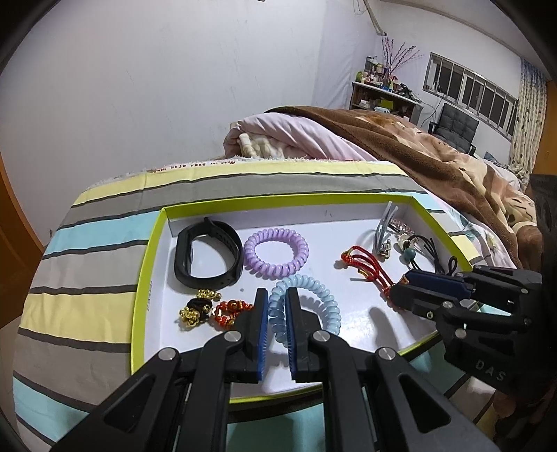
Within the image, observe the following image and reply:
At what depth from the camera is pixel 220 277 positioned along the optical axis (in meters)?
0.146

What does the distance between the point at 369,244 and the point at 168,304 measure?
18.8 cm

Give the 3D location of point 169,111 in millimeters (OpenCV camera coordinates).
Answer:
(-542, -655, 851)

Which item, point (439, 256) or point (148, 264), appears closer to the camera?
point (148, 264)

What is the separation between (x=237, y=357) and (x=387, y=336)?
11.9 centimetres

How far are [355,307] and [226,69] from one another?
51.09 inches

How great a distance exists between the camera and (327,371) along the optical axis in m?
0.061

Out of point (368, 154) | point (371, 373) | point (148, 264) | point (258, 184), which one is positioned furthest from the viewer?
point (368, 154)

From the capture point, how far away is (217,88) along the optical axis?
0.949m

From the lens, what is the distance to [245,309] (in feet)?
0.448

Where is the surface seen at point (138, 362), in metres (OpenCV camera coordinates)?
(-0.072, 0.065, 0.082)

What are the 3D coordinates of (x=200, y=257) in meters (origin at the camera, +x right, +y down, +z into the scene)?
(-0.063, 0.015, 0.172)

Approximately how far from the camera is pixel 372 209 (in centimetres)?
22.2

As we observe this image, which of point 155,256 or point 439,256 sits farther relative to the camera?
point 439,256

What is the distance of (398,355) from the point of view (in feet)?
0.202

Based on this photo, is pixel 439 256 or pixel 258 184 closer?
pixel 439 256

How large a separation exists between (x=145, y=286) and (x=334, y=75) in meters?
2.129

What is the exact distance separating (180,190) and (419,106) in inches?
95.24

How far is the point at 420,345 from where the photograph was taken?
3.81 inches

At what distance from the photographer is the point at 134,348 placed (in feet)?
0.275

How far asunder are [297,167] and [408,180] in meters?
0.210

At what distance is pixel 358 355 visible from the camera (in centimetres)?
6.9

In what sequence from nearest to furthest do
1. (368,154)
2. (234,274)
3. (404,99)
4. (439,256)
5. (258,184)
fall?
(234,274) → (439,256) → (258,184) → (368,154) → (404,99)
